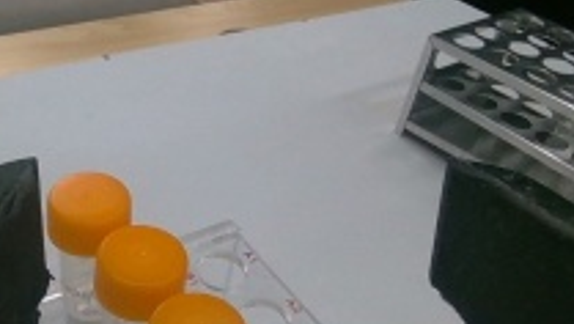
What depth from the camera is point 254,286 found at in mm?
198

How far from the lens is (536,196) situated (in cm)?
9.1

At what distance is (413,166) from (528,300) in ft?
1.058

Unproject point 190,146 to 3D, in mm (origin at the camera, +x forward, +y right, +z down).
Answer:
(372, -61, -9)

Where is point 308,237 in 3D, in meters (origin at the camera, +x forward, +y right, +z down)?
(0.328, 0.010, 0.041)

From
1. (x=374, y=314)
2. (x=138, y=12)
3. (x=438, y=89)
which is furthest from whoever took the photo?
(x=138, y=12)

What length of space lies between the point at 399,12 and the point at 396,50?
0.095m

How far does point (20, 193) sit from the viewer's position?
8.3cm

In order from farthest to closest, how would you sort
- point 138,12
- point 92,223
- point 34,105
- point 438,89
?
point 138,12 > point 438,89 > point 34,105 > point 92,223

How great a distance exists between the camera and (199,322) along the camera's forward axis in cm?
11.8

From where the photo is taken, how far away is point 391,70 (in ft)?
1.680

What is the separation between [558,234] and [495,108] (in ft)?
1.091

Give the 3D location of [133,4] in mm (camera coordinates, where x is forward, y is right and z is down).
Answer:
(2176, -573, -587)

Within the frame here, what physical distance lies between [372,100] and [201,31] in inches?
7.06

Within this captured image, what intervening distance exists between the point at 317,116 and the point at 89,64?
0.171m

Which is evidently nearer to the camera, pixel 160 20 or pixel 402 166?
pixel 402 166

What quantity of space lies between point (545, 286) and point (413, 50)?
1.593ft

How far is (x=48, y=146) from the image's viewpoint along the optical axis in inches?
13.47

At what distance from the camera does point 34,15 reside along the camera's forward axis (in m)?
1.948

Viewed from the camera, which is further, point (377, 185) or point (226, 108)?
point (226, 108)

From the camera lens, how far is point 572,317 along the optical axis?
7.8 centimetres

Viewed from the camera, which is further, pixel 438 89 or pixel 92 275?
pixel 438 89

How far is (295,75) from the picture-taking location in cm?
47.3
